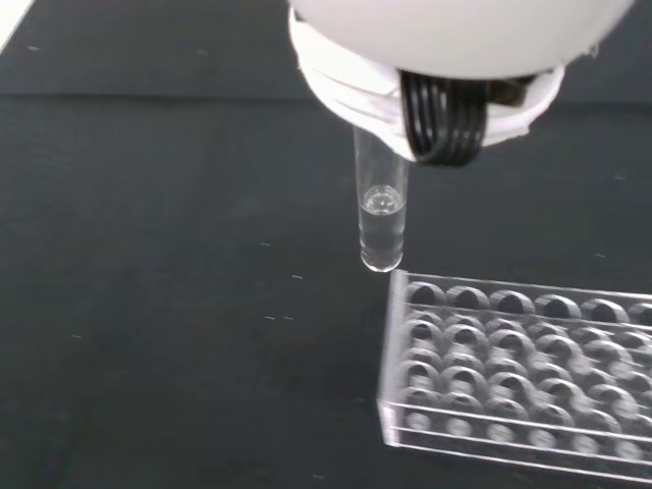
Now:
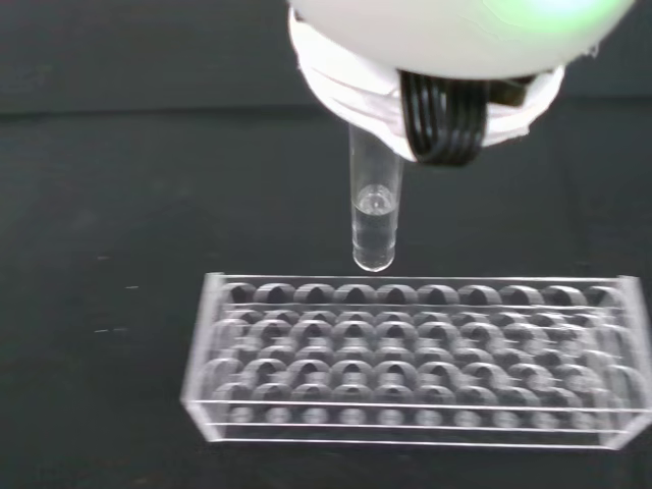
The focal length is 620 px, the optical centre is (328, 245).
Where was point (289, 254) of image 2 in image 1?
[462, 256]
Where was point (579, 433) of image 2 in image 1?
out of view
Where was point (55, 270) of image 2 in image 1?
[227, 257]
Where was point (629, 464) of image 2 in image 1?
out of view
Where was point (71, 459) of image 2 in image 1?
[246, 448]
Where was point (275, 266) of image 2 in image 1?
[447, 268]
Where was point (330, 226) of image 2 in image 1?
[506, 229]
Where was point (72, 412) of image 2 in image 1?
[246, 399]
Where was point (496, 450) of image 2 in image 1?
out of view
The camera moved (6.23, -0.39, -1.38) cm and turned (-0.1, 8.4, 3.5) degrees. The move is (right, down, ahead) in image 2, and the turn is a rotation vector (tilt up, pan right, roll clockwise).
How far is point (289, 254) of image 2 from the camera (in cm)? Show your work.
Match in image 1: (462, 256)
Lens distortion: small
Corrected for the turn = (462, 256) rotated by (0.1, -8.4, -3.5) degrees = (370, 249)
Shift in x = 370 - 289 = 81 px
Pixels from centre = 370 - 328 = 42 px
Depth = (focal length * move right - pixels from centre * move ahead) / shift = (620 * 6.23 - 42 * (-1.38)) / 81 = (3862.6 - (-57.96)) / 81 = 3920.56 / 81 = 48.4 cm
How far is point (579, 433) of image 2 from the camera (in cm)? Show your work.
Match in image 1: out of view, so can't triangulate
Depth ~ 40.3 cm
